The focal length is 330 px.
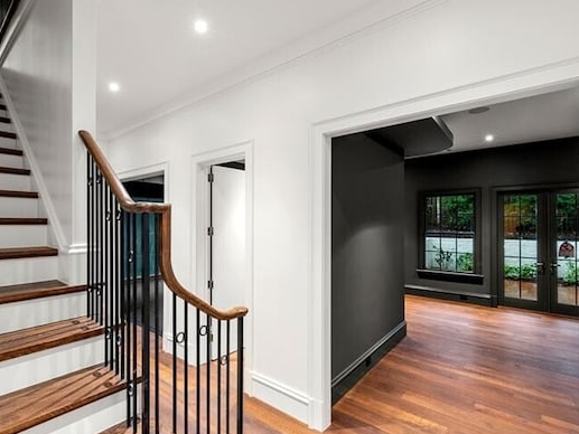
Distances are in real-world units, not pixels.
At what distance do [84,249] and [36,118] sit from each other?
128 cm

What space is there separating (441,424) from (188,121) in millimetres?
3577

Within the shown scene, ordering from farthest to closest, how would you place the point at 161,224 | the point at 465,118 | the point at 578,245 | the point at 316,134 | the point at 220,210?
the point at 578,245 > the point at 465,118 > the point at 220,210 > the point at 316,134 > the point at 161,224

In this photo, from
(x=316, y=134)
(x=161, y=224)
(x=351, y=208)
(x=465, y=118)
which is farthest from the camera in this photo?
(x=465, y=118)

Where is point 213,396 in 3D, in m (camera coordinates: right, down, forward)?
(-0.70, 1.64, 2.96)

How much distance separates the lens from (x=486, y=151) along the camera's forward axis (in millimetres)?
6521

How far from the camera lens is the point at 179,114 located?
3667 millimetres

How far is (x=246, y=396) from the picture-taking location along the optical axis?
2.87 m

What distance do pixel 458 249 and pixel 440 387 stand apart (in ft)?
13.7

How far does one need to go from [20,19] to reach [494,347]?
609 cm

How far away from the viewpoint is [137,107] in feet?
12.6

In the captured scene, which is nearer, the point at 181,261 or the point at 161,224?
the point at 161,224

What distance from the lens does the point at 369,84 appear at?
229 centimetres

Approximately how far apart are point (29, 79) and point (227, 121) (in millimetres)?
1645

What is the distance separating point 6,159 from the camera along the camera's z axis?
2.49 metres

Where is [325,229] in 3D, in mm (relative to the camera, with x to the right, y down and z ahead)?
(257, 96, 2493)

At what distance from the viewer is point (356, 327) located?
3.29 m

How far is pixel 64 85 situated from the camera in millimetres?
2007

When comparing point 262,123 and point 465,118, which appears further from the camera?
point 465,118

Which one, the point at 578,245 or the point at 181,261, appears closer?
the point at 181,261

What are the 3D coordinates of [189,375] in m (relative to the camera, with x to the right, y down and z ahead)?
(-1.01, 1.60, 3.25)

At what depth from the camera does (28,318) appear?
5.37 feet

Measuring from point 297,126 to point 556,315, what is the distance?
583 cm
